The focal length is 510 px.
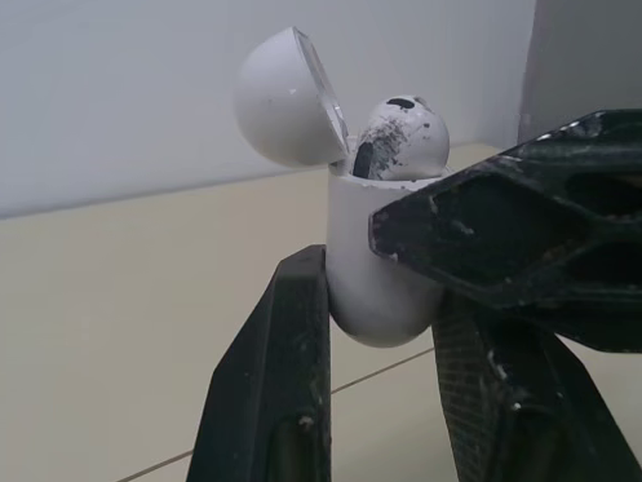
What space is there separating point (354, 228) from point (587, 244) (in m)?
0.031

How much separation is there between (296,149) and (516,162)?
31 mm

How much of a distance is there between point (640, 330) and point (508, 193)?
23 millimetres

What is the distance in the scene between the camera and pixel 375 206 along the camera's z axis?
0.072 m

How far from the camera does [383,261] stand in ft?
0.245

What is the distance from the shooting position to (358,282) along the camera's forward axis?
0.077 meters

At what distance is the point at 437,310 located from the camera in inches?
3.15

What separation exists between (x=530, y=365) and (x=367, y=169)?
0.034 metres

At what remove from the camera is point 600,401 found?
0.195 ft

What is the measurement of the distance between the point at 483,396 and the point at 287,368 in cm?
2.4

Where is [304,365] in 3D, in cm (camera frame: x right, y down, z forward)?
(-0.2, 1.5, 6.3)

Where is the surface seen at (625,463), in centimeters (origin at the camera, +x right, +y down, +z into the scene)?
(3.3, 2.4, 5.4)

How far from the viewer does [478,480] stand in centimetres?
6.5

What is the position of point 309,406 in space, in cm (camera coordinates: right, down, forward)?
(-0.1, 1.9, 5.9)

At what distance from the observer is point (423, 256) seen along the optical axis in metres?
0.065

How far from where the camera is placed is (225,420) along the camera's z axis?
0.061 metres

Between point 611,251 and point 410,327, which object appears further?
point 410,327

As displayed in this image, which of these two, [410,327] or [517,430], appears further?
[410,327]

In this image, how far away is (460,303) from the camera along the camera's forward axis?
0.072m

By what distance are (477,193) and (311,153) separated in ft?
0.084
